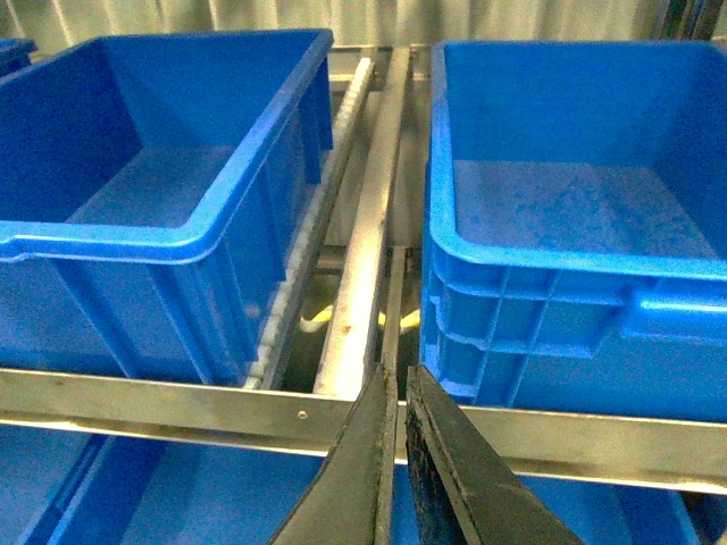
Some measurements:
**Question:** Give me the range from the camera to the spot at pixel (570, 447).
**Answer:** Around 34.2 cm.

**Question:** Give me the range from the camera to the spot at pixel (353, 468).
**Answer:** Around 6.7 cm.

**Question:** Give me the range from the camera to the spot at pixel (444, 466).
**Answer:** Around 7.0 cm.

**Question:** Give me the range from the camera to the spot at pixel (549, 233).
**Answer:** Around 54.0 cm.

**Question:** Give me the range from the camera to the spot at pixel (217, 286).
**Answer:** Around 31.2 cm.

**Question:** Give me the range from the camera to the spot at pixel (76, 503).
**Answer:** Around 65.1 cm.

